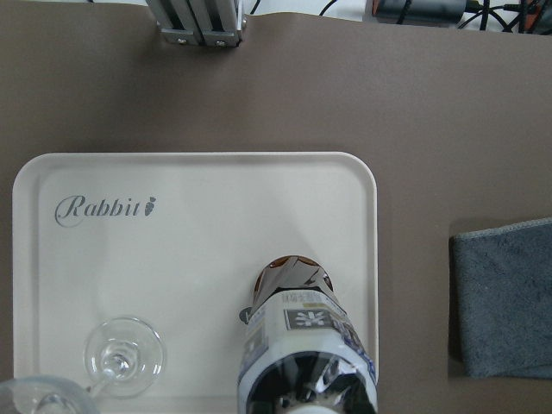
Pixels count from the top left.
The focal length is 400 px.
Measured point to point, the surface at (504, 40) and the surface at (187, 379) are 409 mm apart.
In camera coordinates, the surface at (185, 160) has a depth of 348 mm.
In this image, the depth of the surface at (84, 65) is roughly 348 mm.
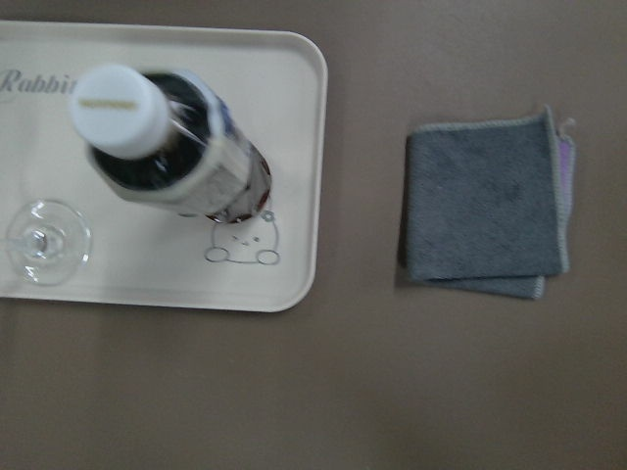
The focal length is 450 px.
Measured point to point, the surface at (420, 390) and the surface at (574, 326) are 133 mm apart.
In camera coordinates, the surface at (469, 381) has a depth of 361 mm.
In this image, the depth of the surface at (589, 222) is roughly 360 mm.
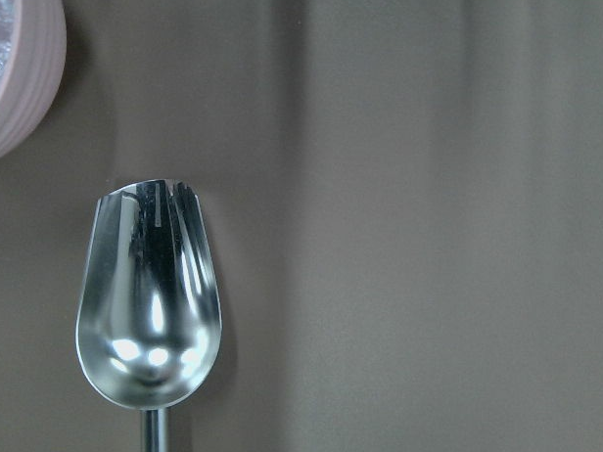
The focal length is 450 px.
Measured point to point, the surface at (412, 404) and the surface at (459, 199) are 147 mm apart.
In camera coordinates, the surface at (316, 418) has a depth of 326 mm.
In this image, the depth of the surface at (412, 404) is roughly 318 mm.
